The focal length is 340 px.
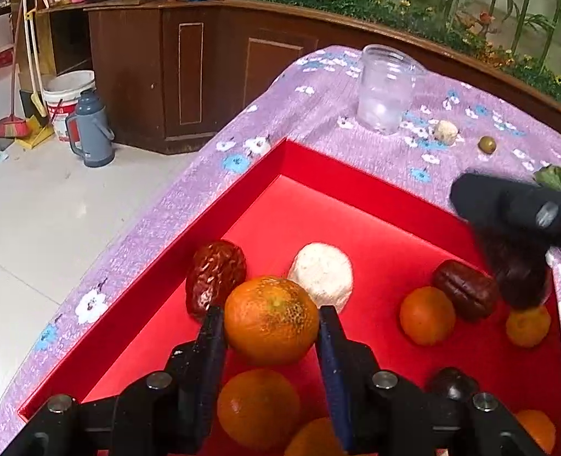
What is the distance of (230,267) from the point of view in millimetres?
163

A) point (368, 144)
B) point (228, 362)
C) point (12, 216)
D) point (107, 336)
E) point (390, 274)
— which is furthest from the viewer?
point (12, 216)

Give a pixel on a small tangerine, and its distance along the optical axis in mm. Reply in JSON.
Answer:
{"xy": [426, 316], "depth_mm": 165}

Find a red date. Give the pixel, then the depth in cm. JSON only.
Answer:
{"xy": [214, 276], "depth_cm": 15.6}

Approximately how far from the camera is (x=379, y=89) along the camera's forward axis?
0.331 metres

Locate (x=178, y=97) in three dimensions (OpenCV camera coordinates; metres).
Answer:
(-0.450, -0.580, 1.372)

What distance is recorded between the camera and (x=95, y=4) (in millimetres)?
1046

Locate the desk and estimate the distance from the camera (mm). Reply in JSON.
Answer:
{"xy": [327, 99], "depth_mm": 391}

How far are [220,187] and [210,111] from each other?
1386mm

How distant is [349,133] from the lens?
0.340 m

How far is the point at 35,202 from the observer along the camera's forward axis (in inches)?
47.68

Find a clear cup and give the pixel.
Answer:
[385,88]

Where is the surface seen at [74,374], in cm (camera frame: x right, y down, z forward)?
(-8.4, 6.0, 11.0)

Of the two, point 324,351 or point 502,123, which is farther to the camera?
point 502,123

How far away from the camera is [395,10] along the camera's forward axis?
1.056 metres

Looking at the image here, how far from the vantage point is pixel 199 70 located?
1324 millimetres

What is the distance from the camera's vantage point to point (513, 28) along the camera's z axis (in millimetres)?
936

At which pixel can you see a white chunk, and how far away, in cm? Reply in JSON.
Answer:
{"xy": [322, 275], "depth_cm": 16.1}

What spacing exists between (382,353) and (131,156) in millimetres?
1603

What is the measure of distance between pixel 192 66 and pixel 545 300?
1481 millimetres

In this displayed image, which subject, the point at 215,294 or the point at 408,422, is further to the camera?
the point at 215,294

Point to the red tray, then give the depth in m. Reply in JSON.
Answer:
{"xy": [218, 220], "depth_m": 0.191}

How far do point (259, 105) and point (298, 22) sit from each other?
99.7 centimetres
